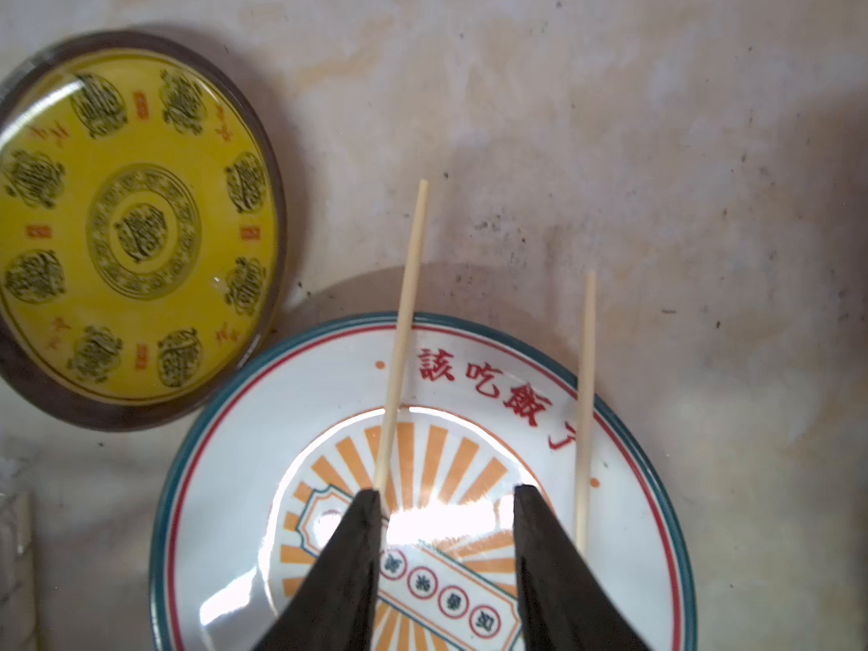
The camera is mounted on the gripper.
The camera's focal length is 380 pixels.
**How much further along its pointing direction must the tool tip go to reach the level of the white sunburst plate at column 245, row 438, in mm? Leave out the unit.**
58

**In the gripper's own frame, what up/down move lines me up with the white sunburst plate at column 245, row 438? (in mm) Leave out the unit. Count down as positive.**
+33

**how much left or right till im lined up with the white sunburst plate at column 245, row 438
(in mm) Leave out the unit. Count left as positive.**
+84

